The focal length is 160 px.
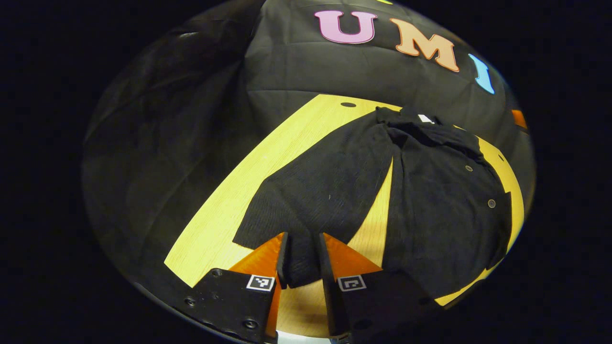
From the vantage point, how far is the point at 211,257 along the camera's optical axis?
4.36 inches

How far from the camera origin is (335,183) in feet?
0.602

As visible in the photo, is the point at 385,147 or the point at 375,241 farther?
the point at 385,147

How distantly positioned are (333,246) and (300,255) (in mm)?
34

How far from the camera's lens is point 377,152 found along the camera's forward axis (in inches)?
8.90

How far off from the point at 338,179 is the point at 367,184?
0.039 metres

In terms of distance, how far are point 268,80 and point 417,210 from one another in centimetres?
86.5

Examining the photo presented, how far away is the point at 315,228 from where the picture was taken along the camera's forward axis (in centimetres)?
14.4

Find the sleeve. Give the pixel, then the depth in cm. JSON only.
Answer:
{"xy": [274, 209], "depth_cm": 15.7}

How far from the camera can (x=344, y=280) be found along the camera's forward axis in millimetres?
62

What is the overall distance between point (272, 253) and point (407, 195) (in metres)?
0.173

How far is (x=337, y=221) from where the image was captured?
14.9 cm

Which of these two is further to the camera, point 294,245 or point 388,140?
point 388,140

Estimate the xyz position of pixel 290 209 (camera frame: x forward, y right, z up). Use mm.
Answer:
(158, -17, -43)

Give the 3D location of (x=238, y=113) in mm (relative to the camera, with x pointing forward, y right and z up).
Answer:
(672, -350, 357)

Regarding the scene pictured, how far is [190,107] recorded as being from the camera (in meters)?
0.360

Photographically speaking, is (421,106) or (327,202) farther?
(421,106)

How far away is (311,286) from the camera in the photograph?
0.319 feet
